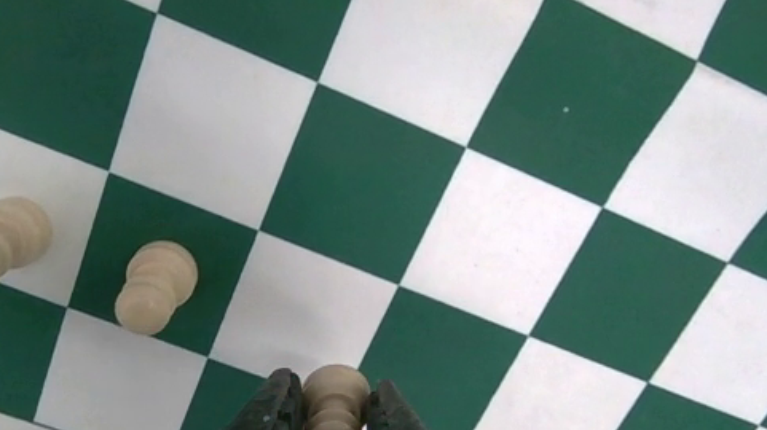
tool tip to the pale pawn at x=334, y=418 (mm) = 18
